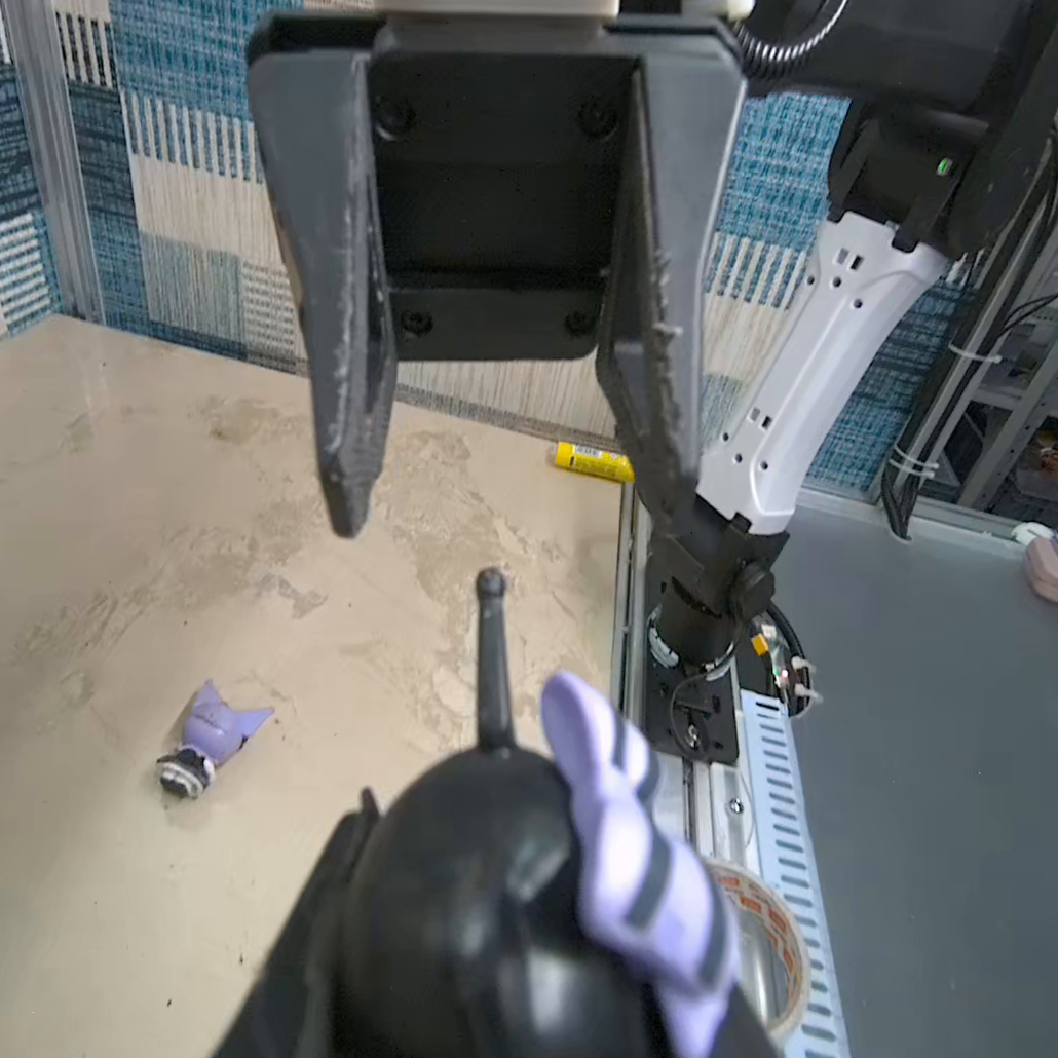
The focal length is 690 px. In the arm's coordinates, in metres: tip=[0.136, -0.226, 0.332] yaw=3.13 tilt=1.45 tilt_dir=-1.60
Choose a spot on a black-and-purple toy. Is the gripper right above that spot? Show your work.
Black-and-purple toy: pixel (484, 890)
Where the gripper would land: (507, 858)
Error right in the image ≈ -0.006 m
Error up in the image ≈ -0.019 m
Image right, in the arm's axes = (cos(yaw), sin(yaw)) = (cos(3.13), sin(3.13)) = (-1.000, 0.012)
Image up, in the arm's axes = (-sin(yaw), cos(yaw)) = (-0.012, -1.000)
Move = error right × image right + error up × image up = -0.006 × (-1.000, 0.012) + (-0.019) × (-0.012, -1.000) = (0.006, 0.019) m
New position = tip + move = (0.136, -0.226) + (0.006, 0.019) = (0.142, -0.207) m
Distance to move = √(0.006² + 0.019²) = 0.01992 m
Lined up (within 0.02 m)? 0.01992 < 0.02, so yes
